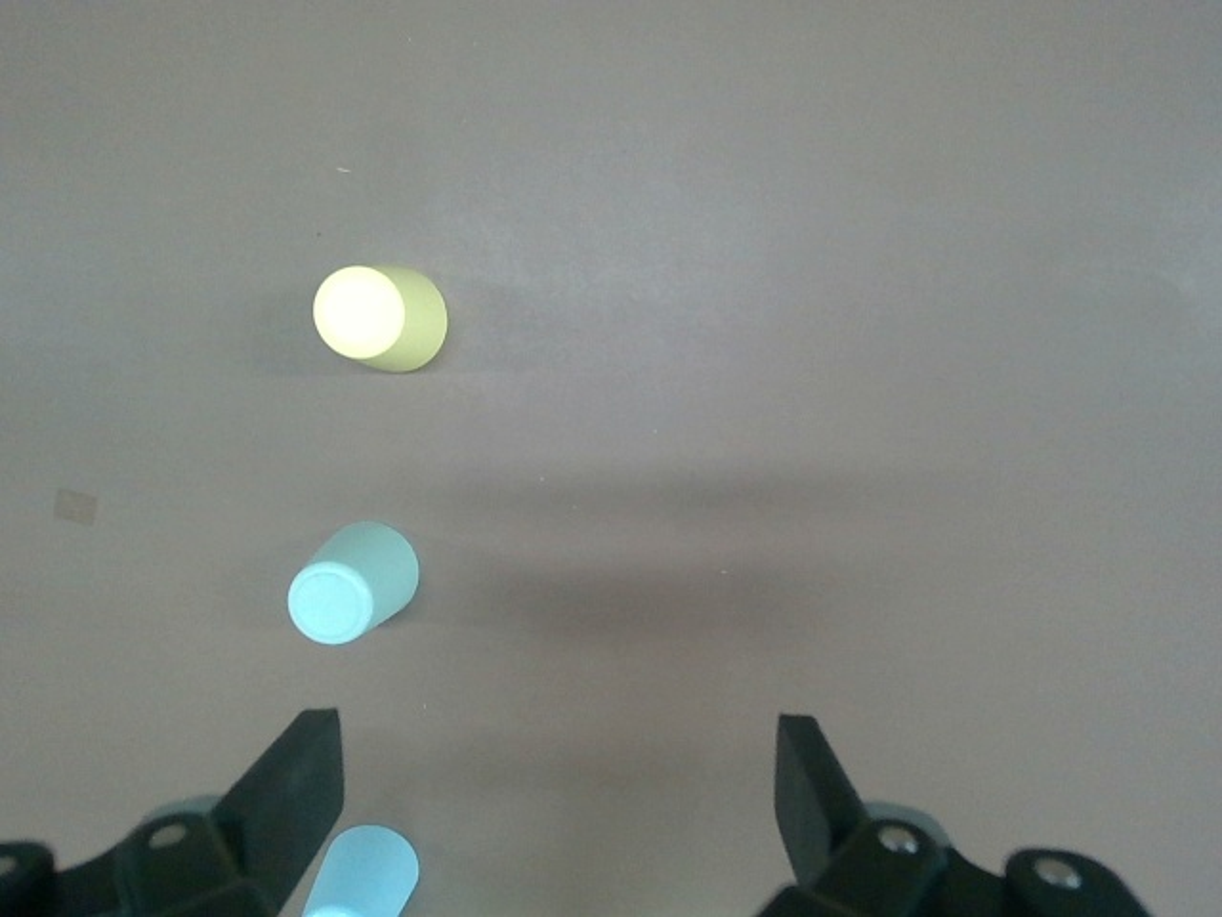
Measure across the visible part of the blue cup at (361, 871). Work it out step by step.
Real size ≈ 7.7 cm
Opposite edges: (319, 871), (419, 871)
Size in pixels = 419 - 319 = 100 px
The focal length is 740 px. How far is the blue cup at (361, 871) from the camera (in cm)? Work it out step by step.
Distance from the camera = focal length × real size / size in pixels = 740 × 7.7 / 100 = 57.0 cm
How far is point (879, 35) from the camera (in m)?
0.512
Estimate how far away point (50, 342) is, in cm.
53.7
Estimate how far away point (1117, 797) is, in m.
0.588
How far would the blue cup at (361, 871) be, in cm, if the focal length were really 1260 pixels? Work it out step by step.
Distance from the camera = focal length × real size / size in pixels = 1260 × 7.7 / 100 = 97.0 cm
